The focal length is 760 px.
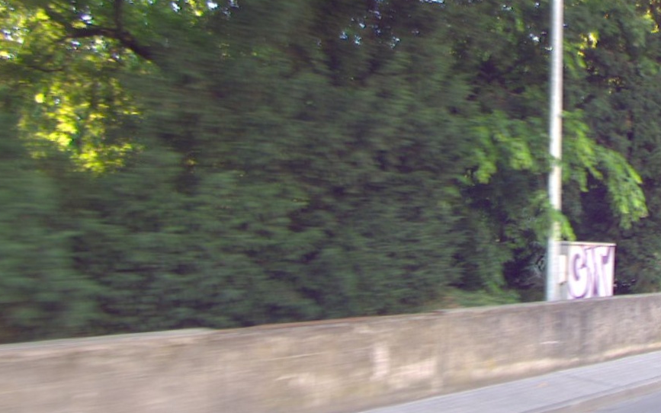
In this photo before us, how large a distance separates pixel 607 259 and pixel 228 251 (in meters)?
6.36

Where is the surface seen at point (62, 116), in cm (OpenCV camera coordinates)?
(-671, -216, 2040)

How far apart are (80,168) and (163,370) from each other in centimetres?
306

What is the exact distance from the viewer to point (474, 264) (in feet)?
36.1

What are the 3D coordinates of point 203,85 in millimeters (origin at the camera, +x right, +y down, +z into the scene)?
(-1182, -1098, 7491)

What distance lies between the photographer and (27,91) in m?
18.5

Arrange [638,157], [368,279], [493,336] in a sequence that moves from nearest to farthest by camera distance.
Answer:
[493,336]
[368,279]
[638,157]

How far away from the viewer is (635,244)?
12.0m

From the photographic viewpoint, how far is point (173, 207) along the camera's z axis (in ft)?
27.7

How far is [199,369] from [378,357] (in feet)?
5.83

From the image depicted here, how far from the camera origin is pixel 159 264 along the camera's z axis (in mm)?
7080

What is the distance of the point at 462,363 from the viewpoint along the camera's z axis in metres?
7.35

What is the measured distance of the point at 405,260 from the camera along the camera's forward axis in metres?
8.92

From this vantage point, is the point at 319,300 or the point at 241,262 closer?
the point at 241,262

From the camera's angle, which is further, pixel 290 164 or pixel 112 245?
pixel 290 164

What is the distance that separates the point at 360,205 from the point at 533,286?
535 cm

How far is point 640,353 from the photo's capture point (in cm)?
962

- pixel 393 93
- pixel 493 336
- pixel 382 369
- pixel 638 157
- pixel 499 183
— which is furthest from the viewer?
pixel 638 157

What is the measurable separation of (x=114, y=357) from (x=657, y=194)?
926 cm

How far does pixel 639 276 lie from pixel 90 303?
31.4ft

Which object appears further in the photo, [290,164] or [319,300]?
[319,300]

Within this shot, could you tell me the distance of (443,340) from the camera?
7212mm

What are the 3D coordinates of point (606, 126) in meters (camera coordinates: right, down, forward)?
(4.42, -1.24, 11.75)
